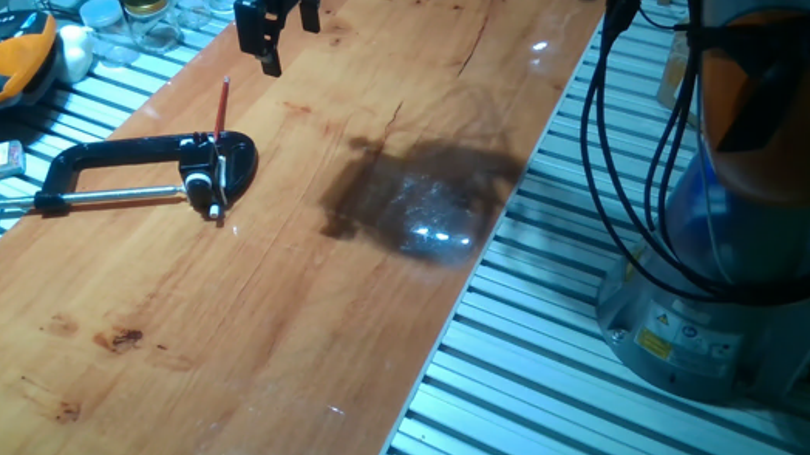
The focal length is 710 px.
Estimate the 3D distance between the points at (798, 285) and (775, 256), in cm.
4.2
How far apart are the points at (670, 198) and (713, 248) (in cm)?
6.6
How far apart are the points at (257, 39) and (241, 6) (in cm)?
3.6
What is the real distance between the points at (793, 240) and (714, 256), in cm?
6.9
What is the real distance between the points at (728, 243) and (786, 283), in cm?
6.4
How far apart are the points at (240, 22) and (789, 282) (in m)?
0.591
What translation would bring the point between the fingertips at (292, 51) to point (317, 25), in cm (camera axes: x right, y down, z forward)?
2.8, -3.4, 1.3
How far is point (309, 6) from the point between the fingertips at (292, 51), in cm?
5.6
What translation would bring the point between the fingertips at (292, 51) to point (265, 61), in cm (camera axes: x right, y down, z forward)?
-2.4, 2.1, -5.2
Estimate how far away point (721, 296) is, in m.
0.673
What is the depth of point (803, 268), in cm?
65.6
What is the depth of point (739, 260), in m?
0.654
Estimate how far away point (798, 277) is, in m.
0.658
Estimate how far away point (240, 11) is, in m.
0.732
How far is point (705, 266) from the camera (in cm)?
66.7
